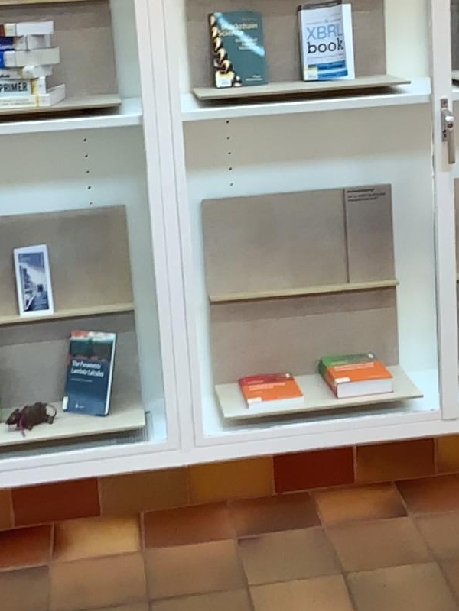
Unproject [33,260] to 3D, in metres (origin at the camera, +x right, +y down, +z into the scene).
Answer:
(-0.59, -0.14, 3.75)

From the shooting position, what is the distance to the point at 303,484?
365cm

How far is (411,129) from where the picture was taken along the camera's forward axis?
3797mm

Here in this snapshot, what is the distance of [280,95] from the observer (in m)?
3.47

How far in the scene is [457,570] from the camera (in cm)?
315

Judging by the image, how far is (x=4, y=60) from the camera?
3519 millimetres

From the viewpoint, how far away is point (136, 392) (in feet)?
12.3

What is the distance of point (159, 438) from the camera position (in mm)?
3644

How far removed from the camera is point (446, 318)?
12.5ft

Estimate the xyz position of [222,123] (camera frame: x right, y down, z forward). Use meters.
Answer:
(-0.02, -0.55, 3.70)

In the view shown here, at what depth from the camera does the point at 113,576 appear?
3266 millimetres
